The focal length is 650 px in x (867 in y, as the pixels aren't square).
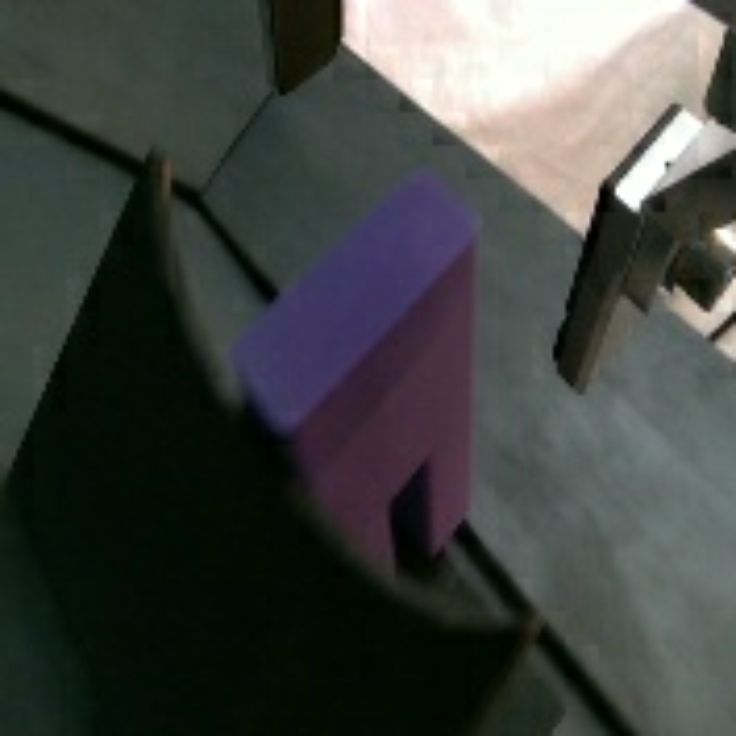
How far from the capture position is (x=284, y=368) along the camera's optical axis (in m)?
0.12

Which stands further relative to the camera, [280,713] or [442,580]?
[442,580]

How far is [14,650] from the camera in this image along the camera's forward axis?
0.14 meters

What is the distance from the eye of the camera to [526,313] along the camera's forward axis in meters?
0.42

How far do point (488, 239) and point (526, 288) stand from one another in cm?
4.4

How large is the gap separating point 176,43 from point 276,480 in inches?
16.38

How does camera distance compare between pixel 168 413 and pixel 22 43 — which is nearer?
pixel 168 413

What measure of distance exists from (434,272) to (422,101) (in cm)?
53.6

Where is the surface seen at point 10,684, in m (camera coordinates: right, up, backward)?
(-0.071, -0.047, -0.133)

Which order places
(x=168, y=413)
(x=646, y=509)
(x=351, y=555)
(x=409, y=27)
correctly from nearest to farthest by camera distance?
(x=351, y=555), (x=168, y=413), (x=646, y=509), (x=409, y=27)

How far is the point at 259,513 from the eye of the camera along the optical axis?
126 mm

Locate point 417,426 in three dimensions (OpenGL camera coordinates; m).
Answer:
(0.012, -0.010, -0.157)

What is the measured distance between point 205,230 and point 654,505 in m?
0.32

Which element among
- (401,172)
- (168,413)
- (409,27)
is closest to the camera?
(168,413)

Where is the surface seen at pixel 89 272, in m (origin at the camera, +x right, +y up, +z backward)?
(-0.124, 0.032, -0.291)

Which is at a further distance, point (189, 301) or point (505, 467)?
point (505, 467)

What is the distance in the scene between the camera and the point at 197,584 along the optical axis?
0.13 metres

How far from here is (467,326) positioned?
15.1cm

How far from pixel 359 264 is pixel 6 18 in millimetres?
338

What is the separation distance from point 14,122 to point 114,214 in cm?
6.9

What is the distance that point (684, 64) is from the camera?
515 millimetres

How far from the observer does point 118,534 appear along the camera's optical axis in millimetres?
147

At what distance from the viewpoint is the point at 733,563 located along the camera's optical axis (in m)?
0.33
